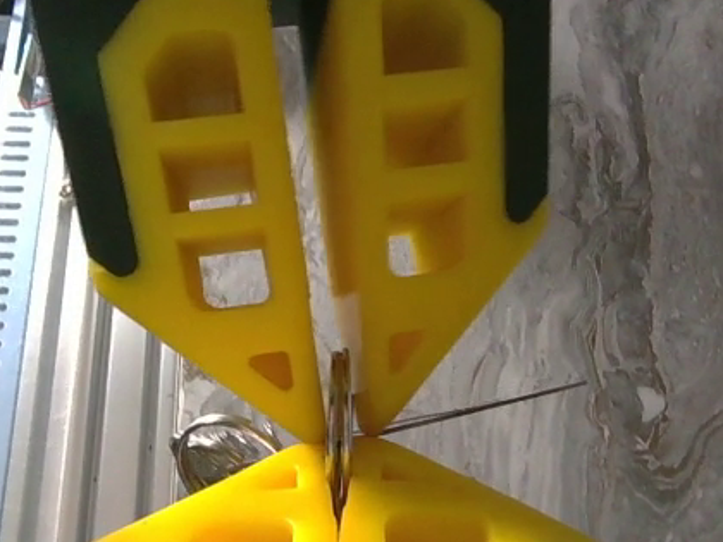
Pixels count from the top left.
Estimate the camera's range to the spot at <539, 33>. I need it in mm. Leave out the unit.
80

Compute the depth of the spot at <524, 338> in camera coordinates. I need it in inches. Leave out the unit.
17.2

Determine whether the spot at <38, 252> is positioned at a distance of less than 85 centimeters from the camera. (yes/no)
Yes

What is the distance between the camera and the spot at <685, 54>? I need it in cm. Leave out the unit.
53.1

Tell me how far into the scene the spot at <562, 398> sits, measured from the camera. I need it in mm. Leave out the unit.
428

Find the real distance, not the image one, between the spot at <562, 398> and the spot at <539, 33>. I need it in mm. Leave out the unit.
378

